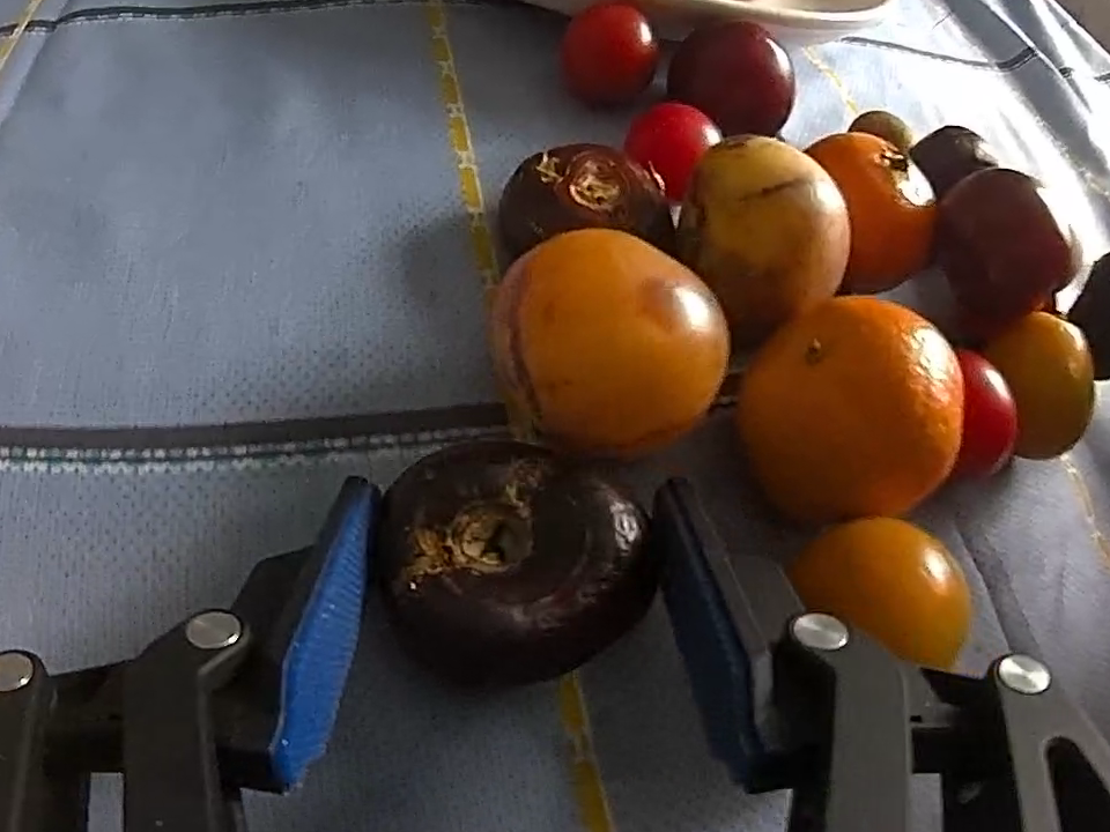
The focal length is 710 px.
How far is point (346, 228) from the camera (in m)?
0.169
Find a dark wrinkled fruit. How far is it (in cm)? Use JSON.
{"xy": [515, 563], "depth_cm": 10.6}
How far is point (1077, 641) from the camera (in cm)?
12.2
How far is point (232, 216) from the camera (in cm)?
16.6
